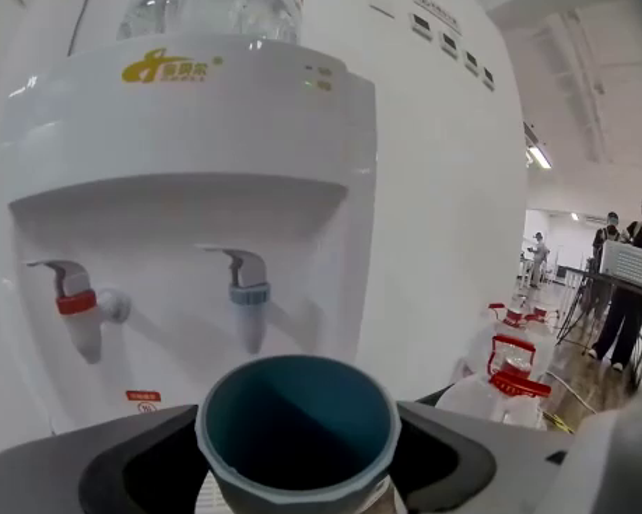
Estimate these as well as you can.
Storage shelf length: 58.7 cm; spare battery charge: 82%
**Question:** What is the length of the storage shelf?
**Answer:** 58.7 cm

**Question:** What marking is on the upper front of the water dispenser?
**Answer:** It has a yellow-gold logo with a swirling emblem and Chinese characters.

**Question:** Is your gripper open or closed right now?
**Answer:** Partly open, around a cup

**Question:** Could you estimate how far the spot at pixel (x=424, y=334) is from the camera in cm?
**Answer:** 64.4 cm

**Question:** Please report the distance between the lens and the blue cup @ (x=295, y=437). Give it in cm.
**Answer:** 8.6 cm

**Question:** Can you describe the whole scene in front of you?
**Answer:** A white water dispenser with two taps stands close by against a white wall, and a cup is held between the jaws in front of it. To the right, large clear bottles with red handles sit on the floor. Further back in the bright room, some people are standing near tables and equipment.

